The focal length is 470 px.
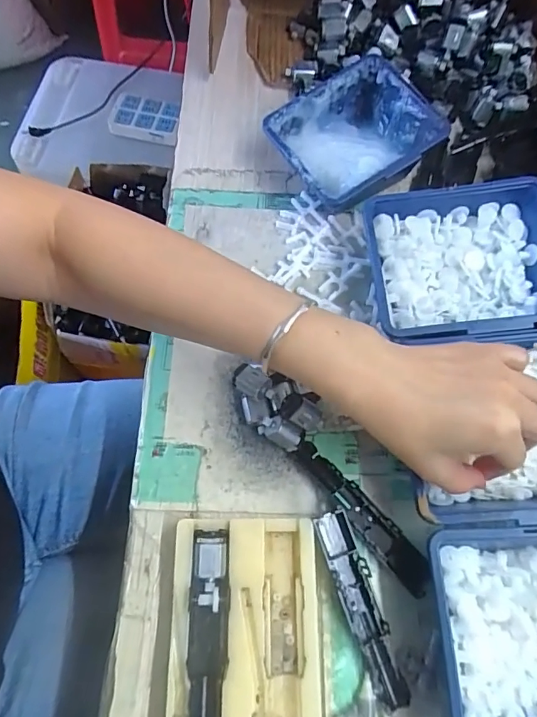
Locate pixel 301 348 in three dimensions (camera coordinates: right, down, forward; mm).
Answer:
(18, -5, 256)

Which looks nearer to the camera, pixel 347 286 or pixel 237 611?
pixel 237 611

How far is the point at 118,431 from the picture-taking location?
0.41 m

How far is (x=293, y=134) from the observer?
43.0 cm

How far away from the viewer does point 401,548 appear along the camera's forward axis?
31.3 cm

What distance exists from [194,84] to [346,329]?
0.35m

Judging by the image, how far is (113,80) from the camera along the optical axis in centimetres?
100.8

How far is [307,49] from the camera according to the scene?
480mm

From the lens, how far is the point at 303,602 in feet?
0.95

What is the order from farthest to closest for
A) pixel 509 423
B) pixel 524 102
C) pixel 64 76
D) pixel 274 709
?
1. pixel 64 76
2. pixel 524 102
3. pixel 274 709
4. pixel 509 423

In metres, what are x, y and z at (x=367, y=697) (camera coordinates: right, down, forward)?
(0.060, 0.205, 0.281)

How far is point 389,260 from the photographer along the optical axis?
1.202 ft

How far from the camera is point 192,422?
35.1cm

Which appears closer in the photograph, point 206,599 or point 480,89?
point 206,599

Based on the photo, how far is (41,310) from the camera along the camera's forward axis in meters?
0.71

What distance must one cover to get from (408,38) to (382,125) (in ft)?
0.38

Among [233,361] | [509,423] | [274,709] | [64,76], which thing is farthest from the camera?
[64,76]

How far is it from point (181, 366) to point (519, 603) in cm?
27.6

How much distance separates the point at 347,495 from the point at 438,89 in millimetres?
400

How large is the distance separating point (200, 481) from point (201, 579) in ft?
0.22

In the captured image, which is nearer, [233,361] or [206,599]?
[206,599]

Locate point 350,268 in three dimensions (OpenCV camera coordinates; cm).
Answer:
(6.9, -7.6, 39.5)

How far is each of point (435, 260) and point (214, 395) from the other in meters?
0.21
